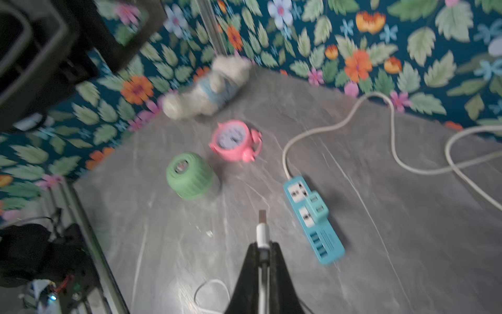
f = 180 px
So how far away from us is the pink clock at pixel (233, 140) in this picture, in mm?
I'd say 499 mm.
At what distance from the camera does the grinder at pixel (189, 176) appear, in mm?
Roughly 364 mm from the viewpoint.
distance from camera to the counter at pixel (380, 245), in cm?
Close to 32.8 cm.
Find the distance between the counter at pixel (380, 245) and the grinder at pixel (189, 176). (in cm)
I'd say 39.0 cm.
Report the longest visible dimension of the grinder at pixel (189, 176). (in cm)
Roughly 12.4 cm.
